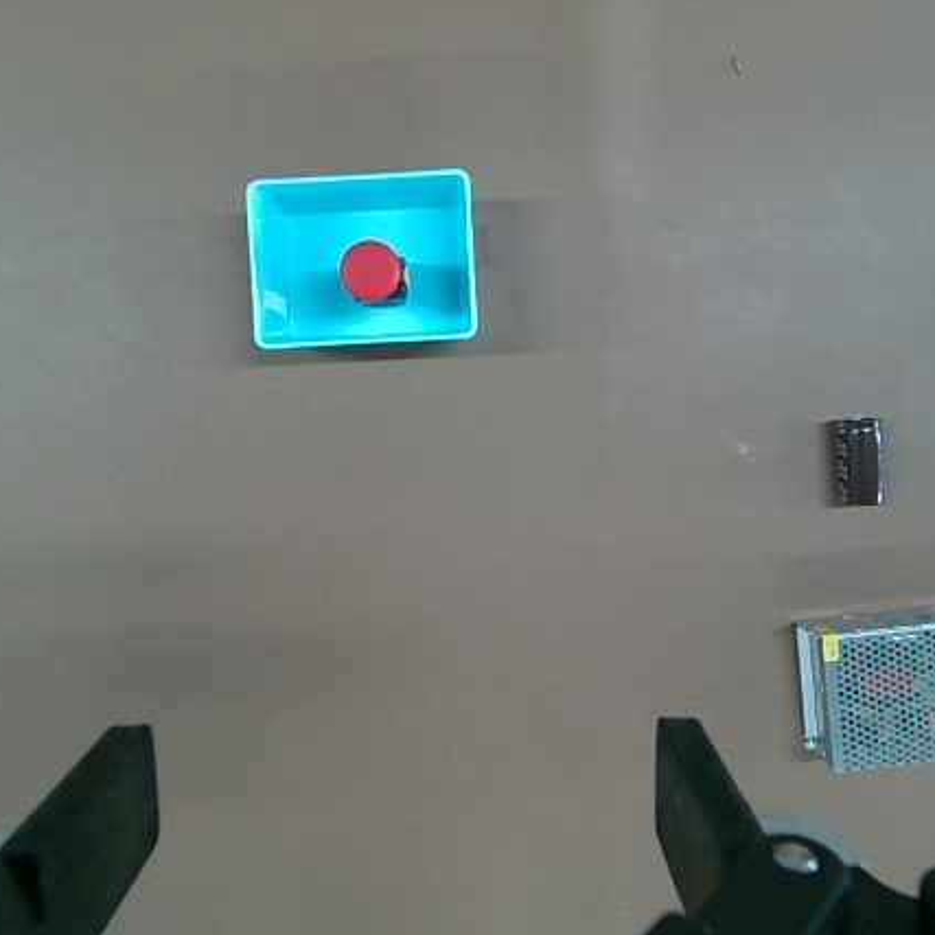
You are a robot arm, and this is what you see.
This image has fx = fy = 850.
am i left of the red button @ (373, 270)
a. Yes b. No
b
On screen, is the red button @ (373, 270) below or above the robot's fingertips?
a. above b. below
a
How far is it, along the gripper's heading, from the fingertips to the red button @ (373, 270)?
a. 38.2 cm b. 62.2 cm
a
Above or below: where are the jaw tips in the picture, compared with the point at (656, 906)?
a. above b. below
a
